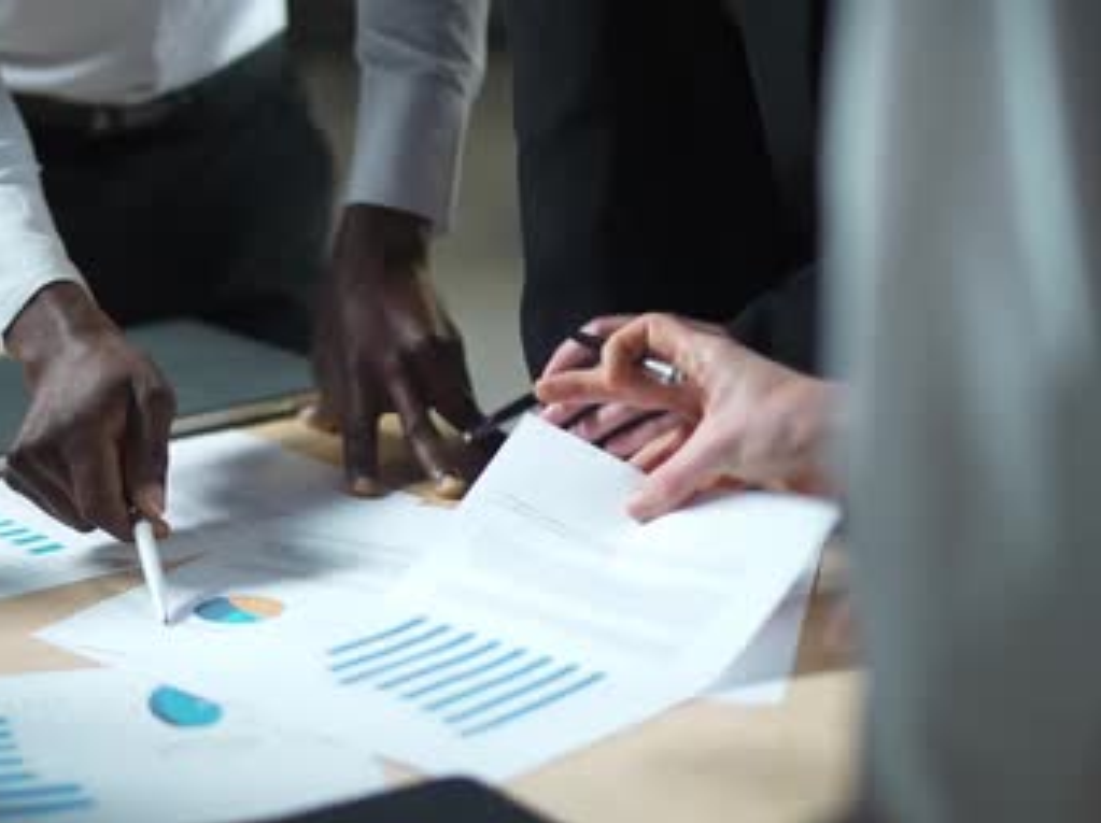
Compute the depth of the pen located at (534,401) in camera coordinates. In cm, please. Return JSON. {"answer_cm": 154.7}
